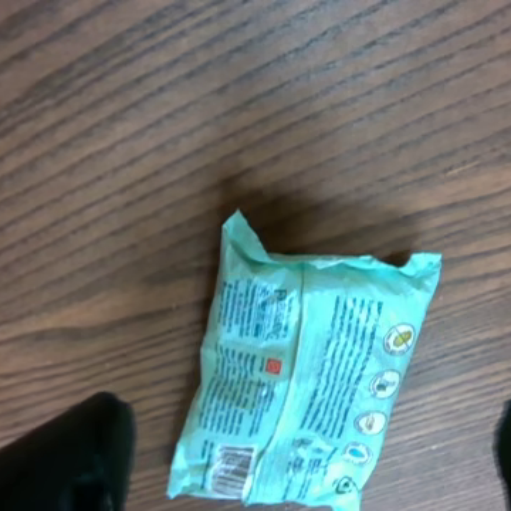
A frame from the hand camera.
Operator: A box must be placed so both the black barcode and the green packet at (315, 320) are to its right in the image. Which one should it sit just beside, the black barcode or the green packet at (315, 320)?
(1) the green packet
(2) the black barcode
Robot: (2)
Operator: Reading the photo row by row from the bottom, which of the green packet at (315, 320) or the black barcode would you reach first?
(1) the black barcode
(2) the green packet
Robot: (1)
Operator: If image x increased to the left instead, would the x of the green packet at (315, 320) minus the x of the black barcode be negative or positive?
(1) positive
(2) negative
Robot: (2)
